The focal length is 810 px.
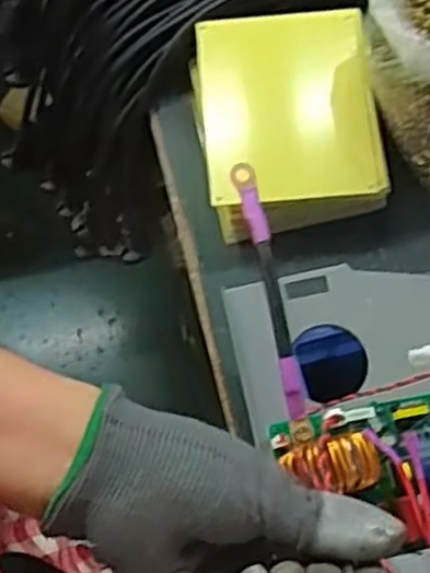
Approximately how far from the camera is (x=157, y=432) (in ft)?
1.05

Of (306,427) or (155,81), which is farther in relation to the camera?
(155,81)

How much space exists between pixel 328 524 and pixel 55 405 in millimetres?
117

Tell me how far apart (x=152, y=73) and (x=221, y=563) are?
1.519 feet

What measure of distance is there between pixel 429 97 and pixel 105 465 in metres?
0.38

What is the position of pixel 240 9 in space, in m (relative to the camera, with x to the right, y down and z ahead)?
(0.020, -0.220, 0.662)

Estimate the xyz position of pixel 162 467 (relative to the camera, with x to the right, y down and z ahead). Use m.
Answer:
(-0.020, 0.070, 0.311)

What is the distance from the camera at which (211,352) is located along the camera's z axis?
2.092 ft

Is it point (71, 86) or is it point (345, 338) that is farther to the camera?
point (71, 86)

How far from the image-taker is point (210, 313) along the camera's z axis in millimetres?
641

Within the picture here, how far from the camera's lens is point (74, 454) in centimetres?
31.2

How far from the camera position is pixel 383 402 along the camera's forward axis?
1.712 ft

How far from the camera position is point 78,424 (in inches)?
12.45

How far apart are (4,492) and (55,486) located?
2.0cm

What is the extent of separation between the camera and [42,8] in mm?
753

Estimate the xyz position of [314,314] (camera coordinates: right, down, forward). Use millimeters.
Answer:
(68, 19, 553)

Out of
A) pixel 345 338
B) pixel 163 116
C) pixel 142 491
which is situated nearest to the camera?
pixel 142 491

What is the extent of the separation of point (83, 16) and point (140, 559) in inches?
20.90

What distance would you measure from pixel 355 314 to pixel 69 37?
15.08 inches

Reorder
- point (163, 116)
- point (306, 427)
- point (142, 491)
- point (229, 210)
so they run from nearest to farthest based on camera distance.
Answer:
point (142, 491) < point (306, 427) < point (229, 210) < point (163, 116)

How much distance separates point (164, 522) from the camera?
30.8 centimetres

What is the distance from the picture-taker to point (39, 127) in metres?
0.98

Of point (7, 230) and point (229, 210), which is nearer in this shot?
point (229, 210)
